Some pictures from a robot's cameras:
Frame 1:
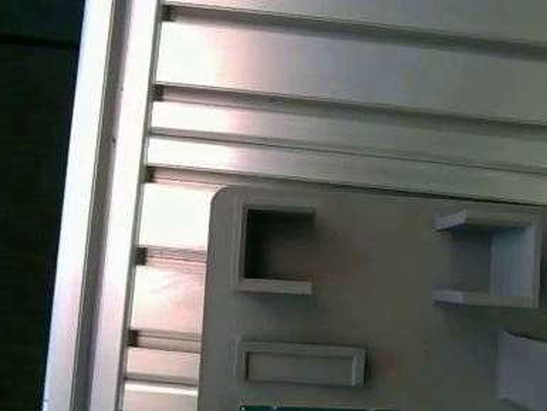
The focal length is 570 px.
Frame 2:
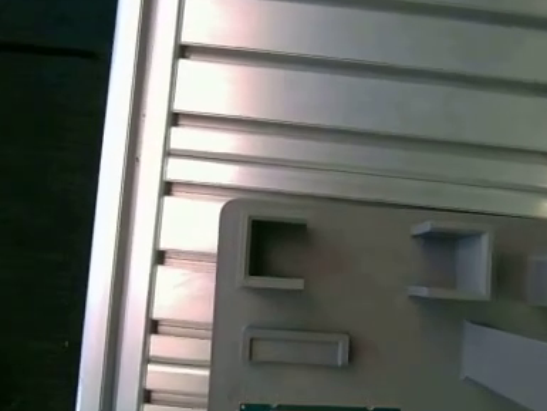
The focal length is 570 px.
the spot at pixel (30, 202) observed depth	1156 millimetres
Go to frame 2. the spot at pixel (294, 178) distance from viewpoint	328 millimetres
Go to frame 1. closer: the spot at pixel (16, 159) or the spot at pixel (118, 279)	the spot at pixel (118, 279)
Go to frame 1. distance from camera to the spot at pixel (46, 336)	1073 millimetres
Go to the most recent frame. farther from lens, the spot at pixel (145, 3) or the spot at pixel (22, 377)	the spot at pixel (22, 377)
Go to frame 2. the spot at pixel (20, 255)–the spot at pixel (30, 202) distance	109 millimetres
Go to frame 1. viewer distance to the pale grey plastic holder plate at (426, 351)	261 millimetres
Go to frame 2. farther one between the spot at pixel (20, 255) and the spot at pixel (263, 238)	the spot at pixel (20, 255)
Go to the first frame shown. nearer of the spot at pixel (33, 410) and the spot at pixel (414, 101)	the spot at pixel (414, 101)
